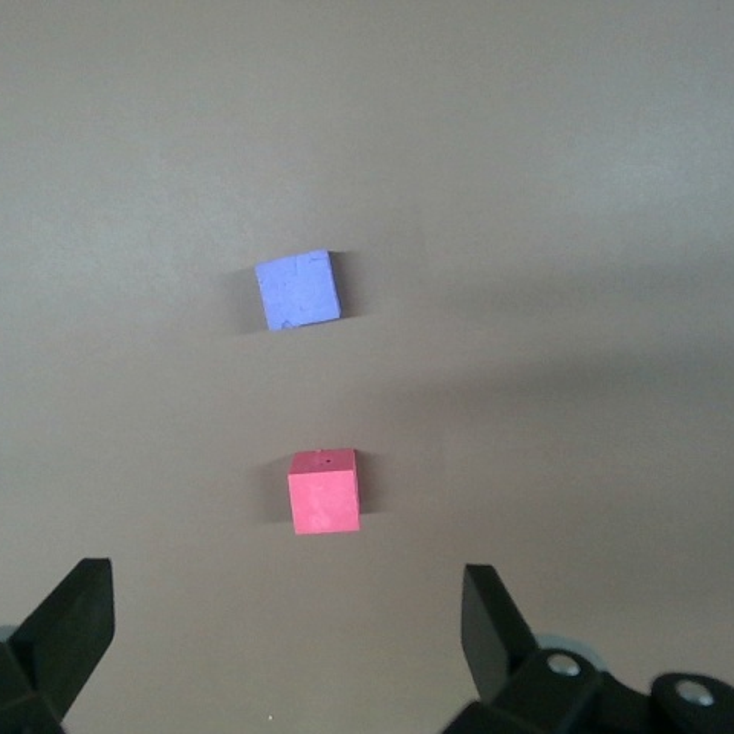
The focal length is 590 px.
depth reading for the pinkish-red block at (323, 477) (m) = 0.537
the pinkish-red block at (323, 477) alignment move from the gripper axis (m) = right: 0.007 and down: 0.065
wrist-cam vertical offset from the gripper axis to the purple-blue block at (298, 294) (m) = up: 0.099
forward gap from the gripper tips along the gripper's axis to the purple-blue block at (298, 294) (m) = 0.350
